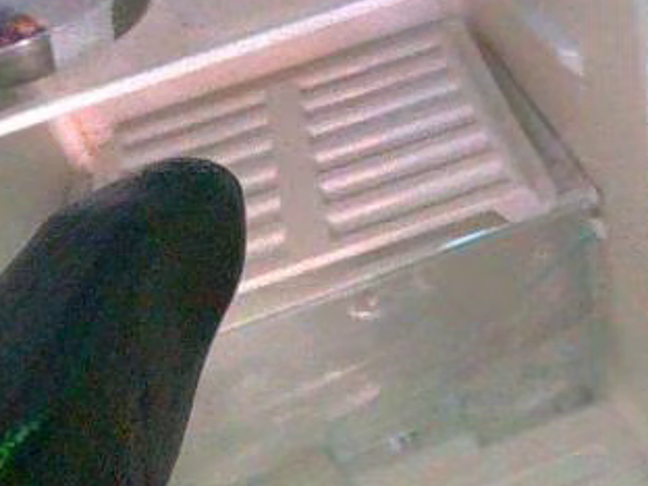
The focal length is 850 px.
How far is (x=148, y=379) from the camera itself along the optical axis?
82 millimetres

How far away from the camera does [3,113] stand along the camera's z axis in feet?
1.48

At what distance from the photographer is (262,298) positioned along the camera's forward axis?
1.758 feet

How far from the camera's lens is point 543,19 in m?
0.51

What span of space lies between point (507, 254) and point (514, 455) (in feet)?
0.66

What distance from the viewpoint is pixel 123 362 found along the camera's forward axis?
0.07 m

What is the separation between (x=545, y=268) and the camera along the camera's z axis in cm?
59.3

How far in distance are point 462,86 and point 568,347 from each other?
0.22 meters

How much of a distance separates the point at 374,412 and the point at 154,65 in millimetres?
335

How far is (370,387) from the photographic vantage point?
25.28 inches

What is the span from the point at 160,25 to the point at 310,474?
0.38 metres

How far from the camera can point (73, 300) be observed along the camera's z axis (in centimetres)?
7.1

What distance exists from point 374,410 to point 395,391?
23 millimetres

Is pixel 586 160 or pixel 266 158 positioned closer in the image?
pixel 586 160

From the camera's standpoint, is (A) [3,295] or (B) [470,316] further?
(B) [470,316]

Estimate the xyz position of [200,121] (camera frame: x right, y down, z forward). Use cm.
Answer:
(-9.5, -9.6, 68.0)

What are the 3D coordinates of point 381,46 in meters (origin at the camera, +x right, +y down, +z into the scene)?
(0.048, -0.164, 0.700)

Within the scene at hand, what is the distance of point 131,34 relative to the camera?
18.09 inches

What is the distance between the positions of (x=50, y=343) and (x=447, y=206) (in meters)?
0.48

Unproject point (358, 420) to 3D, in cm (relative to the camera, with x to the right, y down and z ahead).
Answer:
(2.8, 13.4, 66.4)

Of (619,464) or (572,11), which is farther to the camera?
(619,464)

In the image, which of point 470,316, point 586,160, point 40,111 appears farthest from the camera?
point 470,316

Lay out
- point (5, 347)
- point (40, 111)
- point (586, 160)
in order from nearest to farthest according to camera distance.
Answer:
point (5, 347) < point (40, 111) < point (586, 160)
